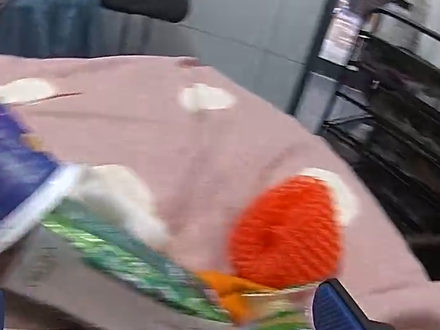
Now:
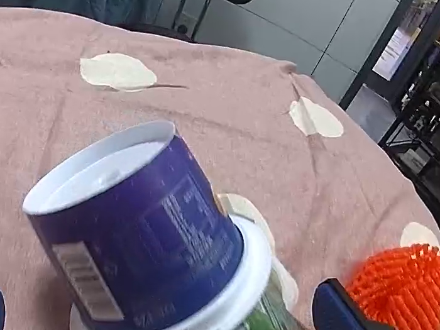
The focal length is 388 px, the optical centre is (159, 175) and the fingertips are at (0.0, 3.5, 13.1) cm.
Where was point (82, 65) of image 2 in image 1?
out of view
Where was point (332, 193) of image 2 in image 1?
[217, 154]
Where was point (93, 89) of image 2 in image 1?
[3, 107]
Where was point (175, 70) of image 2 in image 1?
[75, 81]
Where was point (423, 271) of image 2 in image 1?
[300, 199]
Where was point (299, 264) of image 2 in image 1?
[183, 217]
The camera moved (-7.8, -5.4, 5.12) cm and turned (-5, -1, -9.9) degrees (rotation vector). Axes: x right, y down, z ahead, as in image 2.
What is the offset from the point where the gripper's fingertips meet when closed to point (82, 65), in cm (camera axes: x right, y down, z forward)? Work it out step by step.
Match in image 1: out of view, so can't triangulate
Depth by eye ≈ 31.9 cm
Right of the camera ≈ -6.6 cm
Down from the camera ≈ -9.5 cm
From the fingertips = (right, down, depth) - fingertips = (-6.6, -9.5, 31.9) - (0.0, 3.5, 13.1) = (-6.6, -13.0, 18.8) cm
Between the fingers? no
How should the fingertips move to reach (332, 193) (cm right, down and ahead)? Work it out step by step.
Match in image 1: (217, 154)
Lens distortion: too large to triangulate
Depth by eye ≈ 29.3 cm
Right of the camera ≈ 14.1 cm
Down from the camera ≈ 1.5 cm
From the fingertips = (right, down, depth) - fingertips = (14.1, 1.5, 29.3) - (0.0, 3.5, 13.1) = (14.1, -2.0, 16.2) cm
Between the fingers? no
